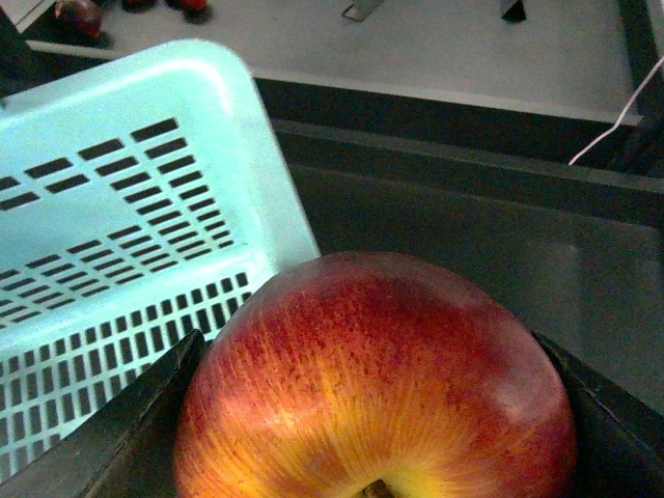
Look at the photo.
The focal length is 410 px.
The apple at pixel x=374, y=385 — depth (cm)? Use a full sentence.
The camera sees the apple at pixel x=374, y=385 at a depth of 6.2 centimetres.
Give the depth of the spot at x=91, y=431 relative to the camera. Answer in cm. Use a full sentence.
The depth of the spot at x=91, y=431 is 6.5 centimetres.
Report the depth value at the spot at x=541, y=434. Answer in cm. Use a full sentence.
The camera sees the spot at x=541, y=434 at a depth of 6.6 centimetres.
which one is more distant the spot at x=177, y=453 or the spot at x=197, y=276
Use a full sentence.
Of the two, the spot at x=177, y=453 and the spot at x=197, y=276, the farther is the spot at x=197, y=276.
